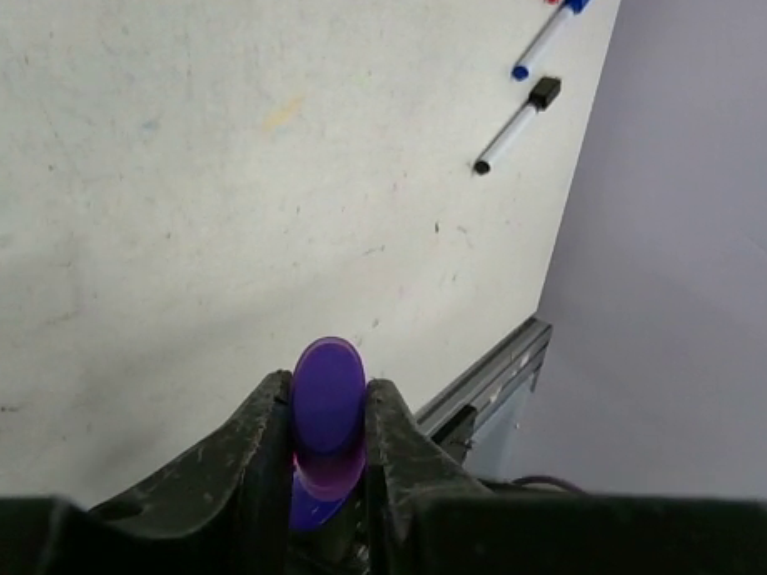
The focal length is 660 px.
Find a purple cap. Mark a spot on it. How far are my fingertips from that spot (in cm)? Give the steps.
Where the fingertips would meet: at (332, 391), depth ≈ 14.9 cm
Purple cap: at (329, 374), depth ≈ 13.1 cm
Forward = object depth - fingertip depth = 13.1 - 14.9 = -1.8 cm
Right of the fingertips ≈ 0.0 cm
Down from the fingertips ≈ -0.6 cm
Total distance = sqrt(forward^2 + right^2 + down^2) = sqrt((-1.8)^2 + 0.0^2 + (-0.6)^2) = 1.9 cm
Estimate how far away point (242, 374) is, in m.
0.29
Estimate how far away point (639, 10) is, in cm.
57.2
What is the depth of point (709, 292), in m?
0.63
